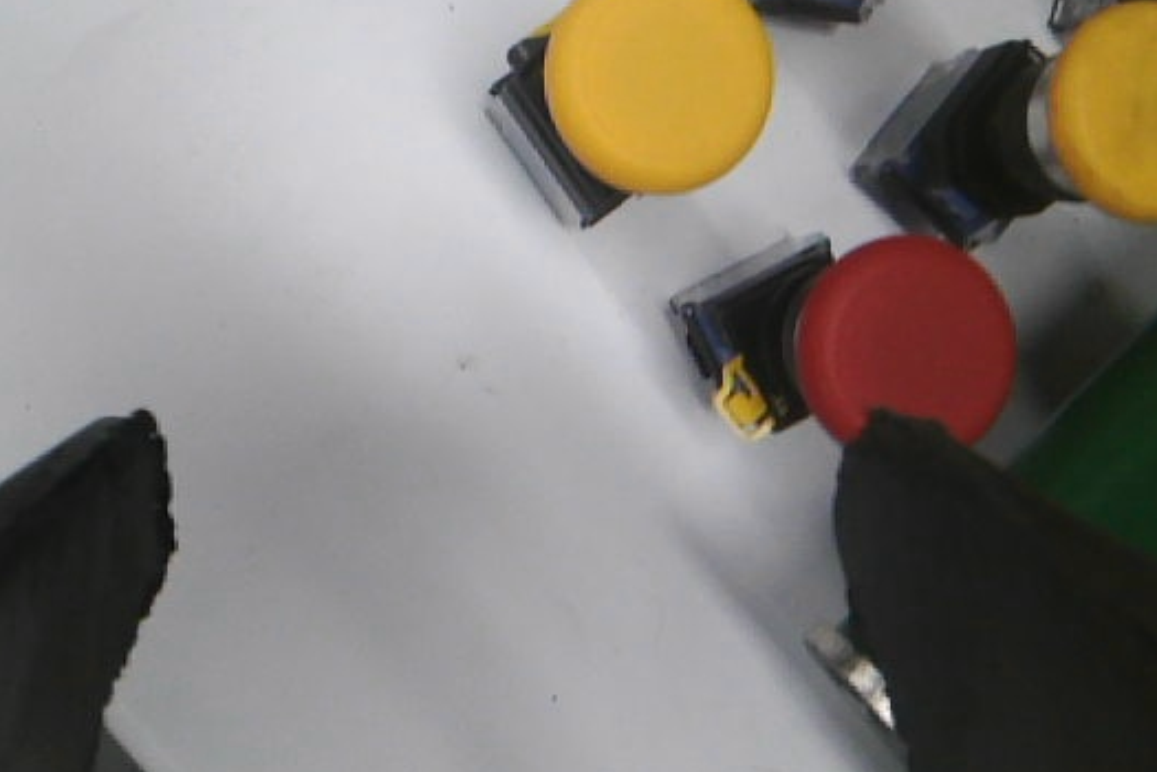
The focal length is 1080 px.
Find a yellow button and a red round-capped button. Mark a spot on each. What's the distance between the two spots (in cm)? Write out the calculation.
Yellow button: pixel (657, 69), depth: about 17.5 cm
Red round-capped button: pixel (902, 323), depth: about 18.1 cm
Difference in the image plane: about 5.9 cm
Depth difference = 18.1 - 17.5 = 0.6 cm
Straight-line distance = sqrt(difference in the image plane^2 + depth difference^2) = sqrt(5.9^2 + 0.6^2) = 5.9 cm
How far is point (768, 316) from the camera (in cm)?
21.3
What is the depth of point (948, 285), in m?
0.182
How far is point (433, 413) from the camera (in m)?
0.243
